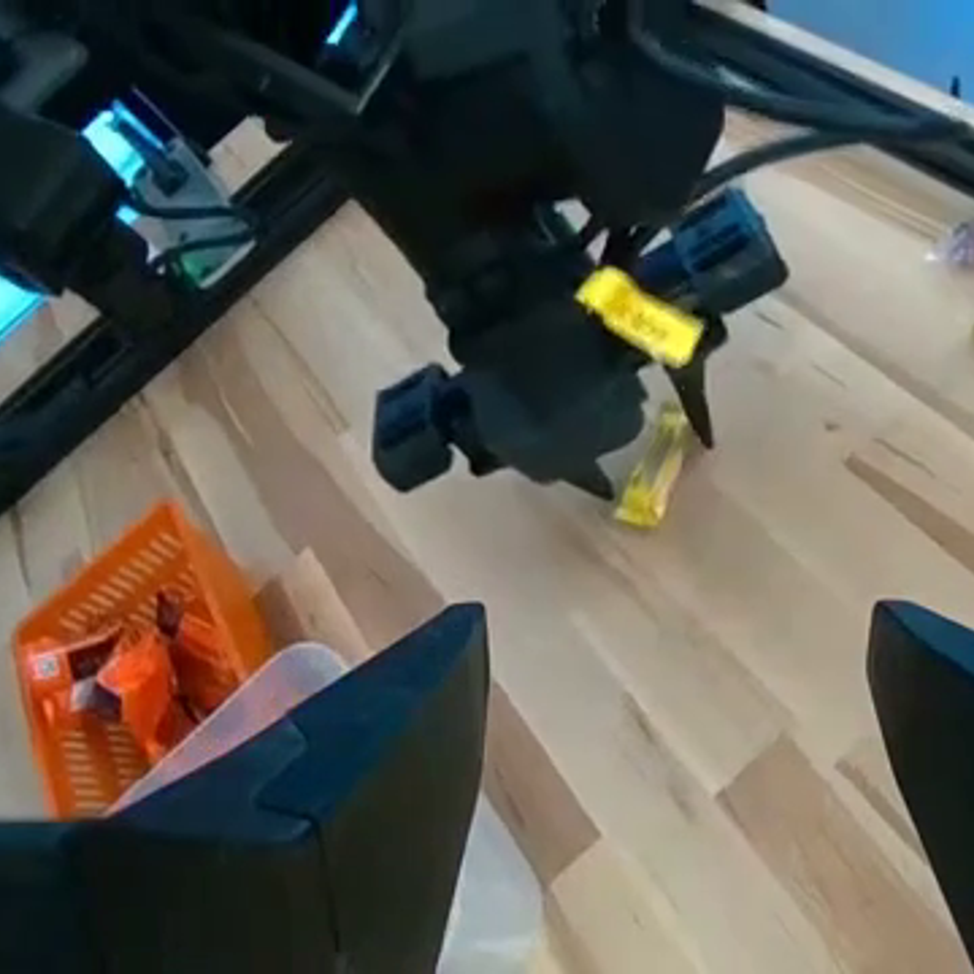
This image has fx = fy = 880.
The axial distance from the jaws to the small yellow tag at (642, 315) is 8.5 in.
